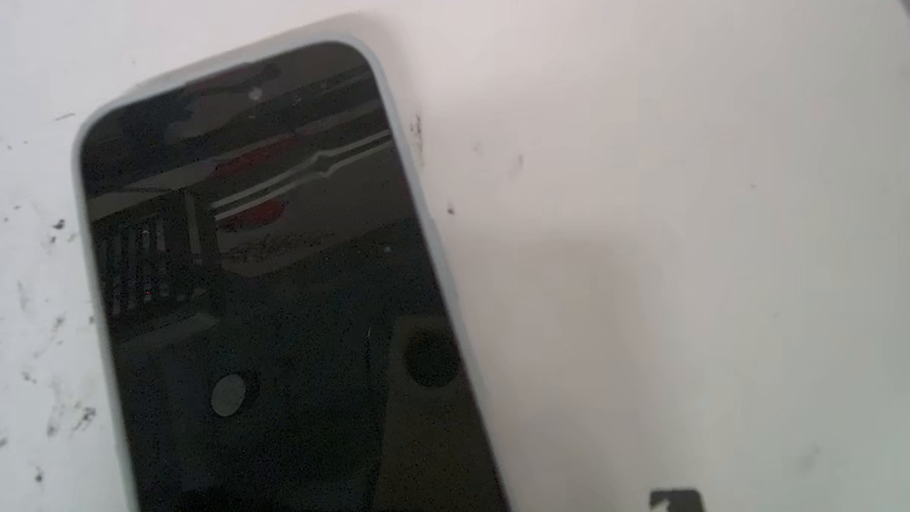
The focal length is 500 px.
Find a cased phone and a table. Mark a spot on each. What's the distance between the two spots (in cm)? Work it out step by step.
Cased phone: pixel (296, 291), depth ≈ 10.9 cm
Table: pixel (714, 200), depth ≈ 12.4 cm
Difference across the image ≈ 10.1 cm
Depth difference = 12.4 - 10.9 = 1.5 cm
Distance = sqrt(difference across the image^2 + depth difference^2) = sqrt(10.1^2 + 1.5^2) = 10.2 cm
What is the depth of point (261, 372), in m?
0.11
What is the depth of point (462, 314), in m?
0.12
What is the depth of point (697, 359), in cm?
11.6
